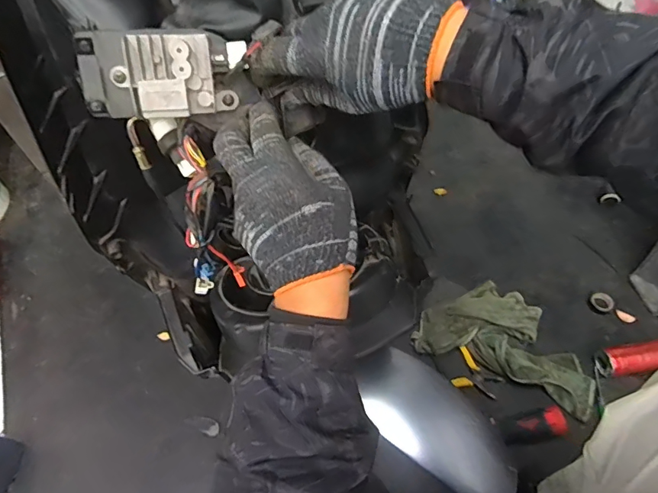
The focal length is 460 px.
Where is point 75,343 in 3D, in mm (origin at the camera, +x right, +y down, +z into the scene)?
(-619, 236, 1116)

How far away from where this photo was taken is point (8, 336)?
3.733 ft

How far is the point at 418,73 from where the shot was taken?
1.062 ft

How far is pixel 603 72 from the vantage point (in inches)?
10.68

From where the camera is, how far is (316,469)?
0.320 metres

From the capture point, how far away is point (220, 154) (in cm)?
35.4

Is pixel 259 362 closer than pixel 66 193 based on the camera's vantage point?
Yes

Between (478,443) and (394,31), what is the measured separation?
1.703 feet

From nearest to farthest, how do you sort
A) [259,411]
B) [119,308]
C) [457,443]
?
[259,411] < [457,443] < [119,308]

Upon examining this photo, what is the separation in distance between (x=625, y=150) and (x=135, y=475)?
102.6 centimetres

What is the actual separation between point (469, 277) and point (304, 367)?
0.903 metres

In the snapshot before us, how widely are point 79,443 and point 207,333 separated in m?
0.591

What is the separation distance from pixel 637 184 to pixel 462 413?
41.2 cm

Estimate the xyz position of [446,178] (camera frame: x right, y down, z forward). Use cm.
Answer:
(33.2, -19.0, 128.4)

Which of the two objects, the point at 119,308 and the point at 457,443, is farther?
the point at 119,308

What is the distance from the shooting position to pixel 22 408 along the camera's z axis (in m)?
1.021

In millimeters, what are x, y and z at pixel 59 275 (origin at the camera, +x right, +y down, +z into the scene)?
(-725, 79, 1226)

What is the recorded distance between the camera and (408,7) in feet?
1.056

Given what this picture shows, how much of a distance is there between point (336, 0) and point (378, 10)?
0.031m

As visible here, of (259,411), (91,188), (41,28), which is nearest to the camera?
(259,411)

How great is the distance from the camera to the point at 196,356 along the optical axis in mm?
543

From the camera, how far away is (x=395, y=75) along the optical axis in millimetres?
328

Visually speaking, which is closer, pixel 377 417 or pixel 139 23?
pixel 139 23
